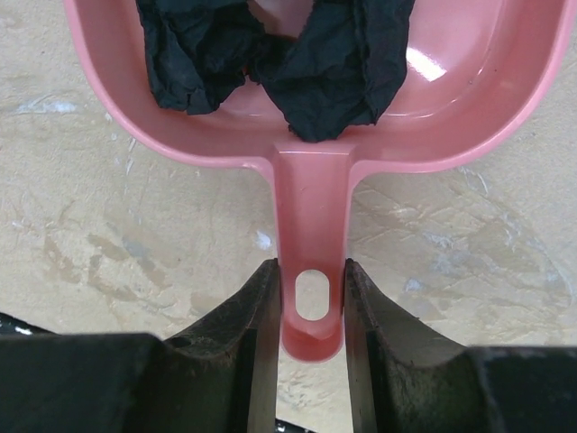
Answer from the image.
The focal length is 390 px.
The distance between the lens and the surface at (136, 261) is 19.1 cm.
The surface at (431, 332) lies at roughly 8.3 cm from the camera.
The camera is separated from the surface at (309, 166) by 12.9 cm.
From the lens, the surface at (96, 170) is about 17.1 cm away.
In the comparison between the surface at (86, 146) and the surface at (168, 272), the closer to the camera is the surface at (86, 146).
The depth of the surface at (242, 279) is 19.2 cm.
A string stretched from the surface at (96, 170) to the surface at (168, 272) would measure 5.6 cm.
